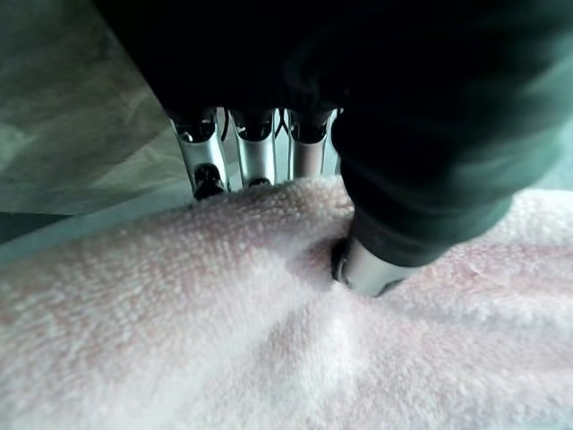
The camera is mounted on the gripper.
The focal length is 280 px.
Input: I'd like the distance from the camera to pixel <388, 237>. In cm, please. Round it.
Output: I'd estimate 7 cm.
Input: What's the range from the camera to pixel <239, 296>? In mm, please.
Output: About 114 mm.
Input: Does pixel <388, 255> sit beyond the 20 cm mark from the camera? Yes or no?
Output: No
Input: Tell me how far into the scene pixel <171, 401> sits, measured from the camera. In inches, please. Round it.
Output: 4 in or so.
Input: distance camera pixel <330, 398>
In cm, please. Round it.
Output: Estimated at 12 cm.
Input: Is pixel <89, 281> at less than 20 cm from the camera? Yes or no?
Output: Yes
